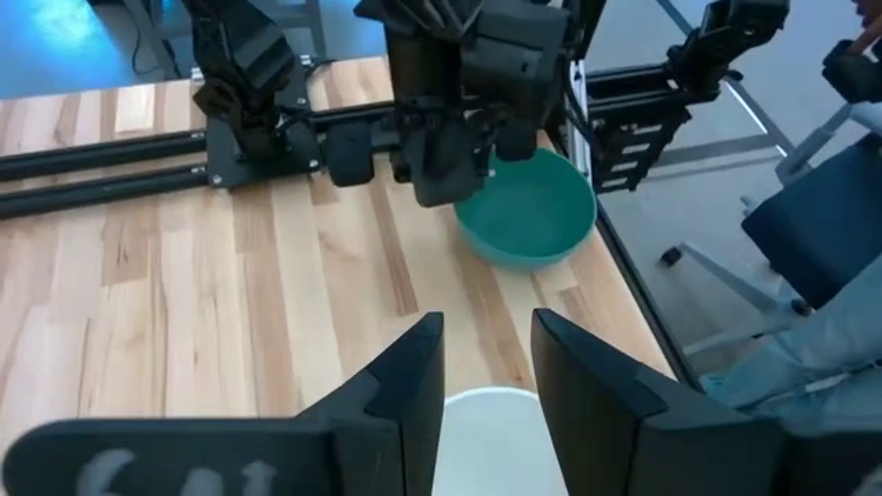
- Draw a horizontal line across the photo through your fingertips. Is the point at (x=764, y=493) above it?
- no
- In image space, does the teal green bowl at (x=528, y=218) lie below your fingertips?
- no
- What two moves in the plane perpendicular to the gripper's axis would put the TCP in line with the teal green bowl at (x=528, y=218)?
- 83 millimeters to the right and 82 millimeters down
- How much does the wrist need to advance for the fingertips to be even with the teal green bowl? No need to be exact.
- 397 millimeters
